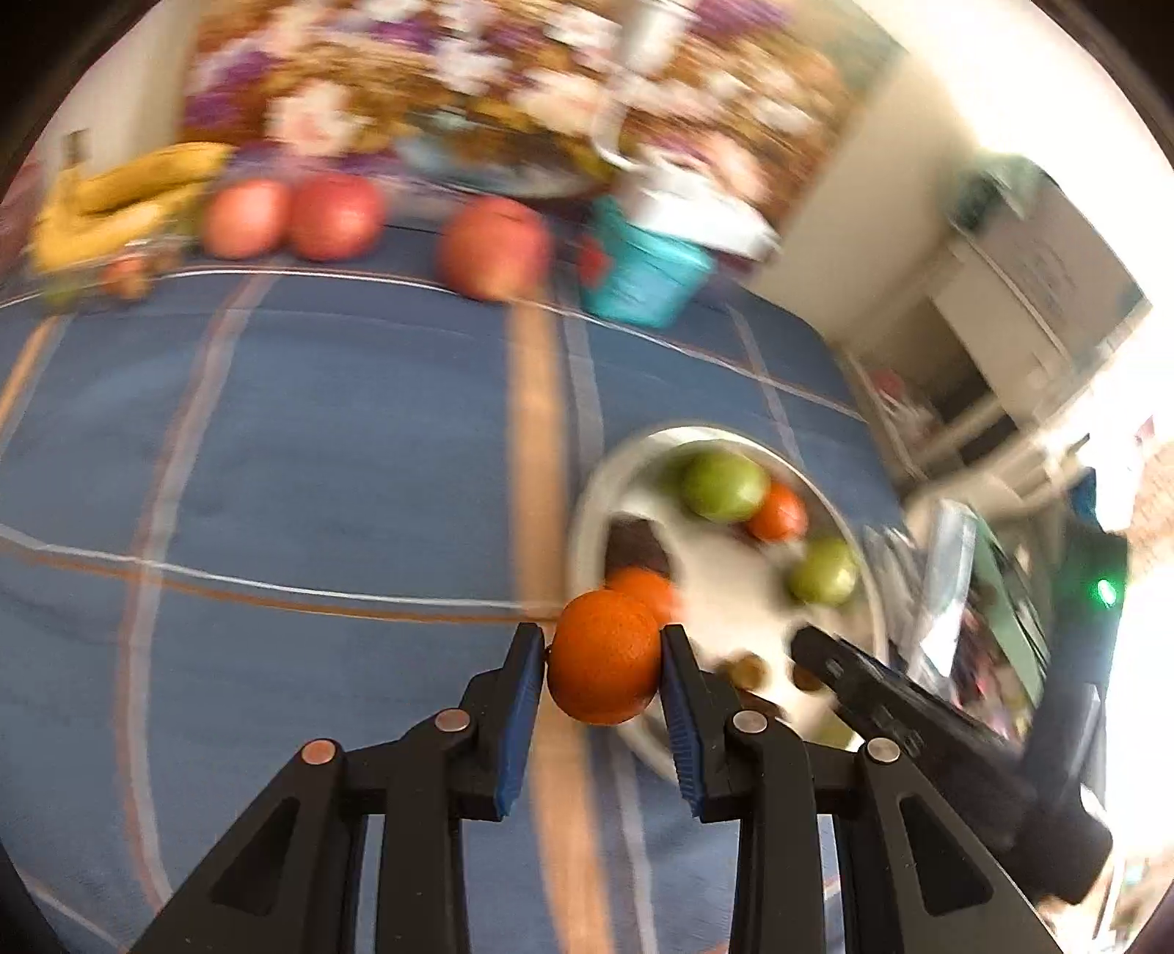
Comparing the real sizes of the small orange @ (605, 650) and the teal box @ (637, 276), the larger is the teal box.
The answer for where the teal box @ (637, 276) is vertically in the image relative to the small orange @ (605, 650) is up.
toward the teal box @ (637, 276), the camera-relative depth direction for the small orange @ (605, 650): farther
